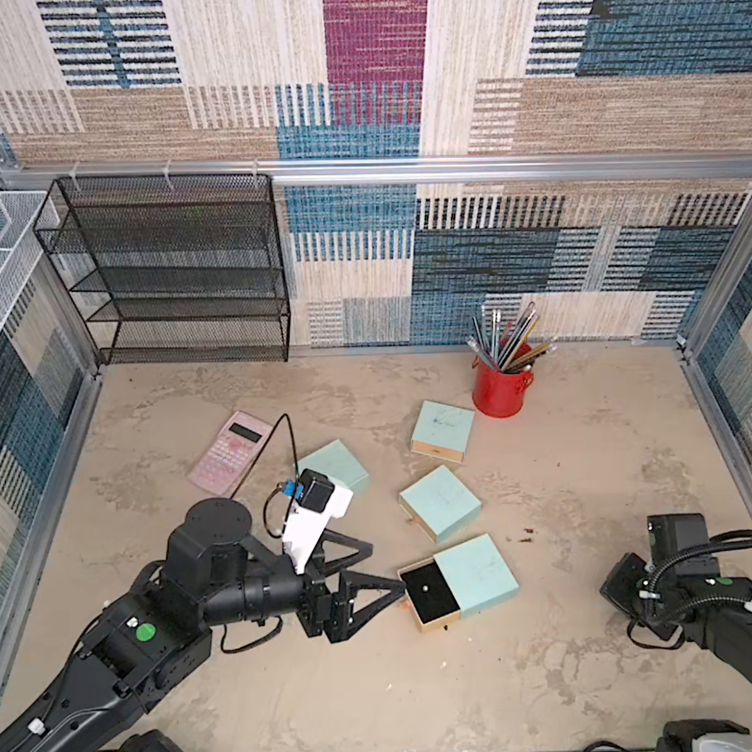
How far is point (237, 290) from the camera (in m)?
1.160
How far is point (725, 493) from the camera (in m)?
1.027
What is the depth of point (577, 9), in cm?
80.4
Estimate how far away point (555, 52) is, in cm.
84.3
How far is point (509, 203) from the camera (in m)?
1.039
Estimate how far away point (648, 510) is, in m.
1.009
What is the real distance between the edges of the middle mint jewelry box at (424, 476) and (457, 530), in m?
0.098
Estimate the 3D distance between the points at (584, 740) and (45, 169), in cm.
109.5
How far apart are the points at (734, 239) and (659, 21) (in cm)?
41.5
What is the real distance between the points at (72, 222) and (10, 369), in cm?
25.4
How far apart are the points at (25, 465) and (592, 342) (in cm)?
107.5
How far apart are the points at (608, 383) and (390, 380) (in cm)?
40.8
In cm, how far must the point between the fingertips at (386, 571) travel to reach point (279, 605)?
12.5
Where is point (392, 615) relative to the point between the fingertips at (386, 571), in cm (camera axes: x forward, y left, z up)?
23.7, -1.5, -12.4
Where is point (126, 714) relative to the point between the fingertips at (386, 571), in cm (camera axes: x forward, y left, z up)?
-17.6, 20.5, -6.5
